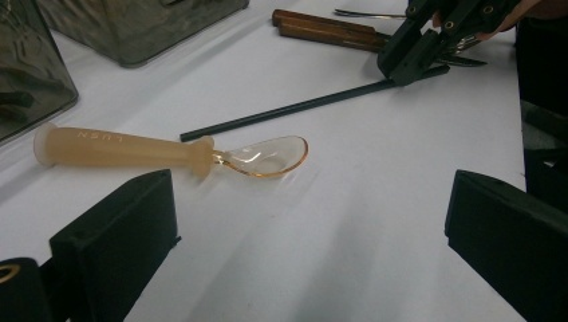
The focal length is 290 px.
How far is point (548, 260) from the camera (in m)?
0.06
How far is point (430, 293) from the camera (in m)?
0.13
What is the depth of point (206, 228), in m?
0.13
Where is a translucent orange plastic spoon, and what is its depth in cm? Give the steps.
Position in the image: (66, 145)
Edge pixels: (35, 146), (303, 160)
Size in pixels = √((303 − 35)² + (160 − 146)²) = 268 px
Real size ≈ 13.0 cm
Depth = focal length × real size / size in pixels = 290 × 13.0 / 268 = 14.1 cm
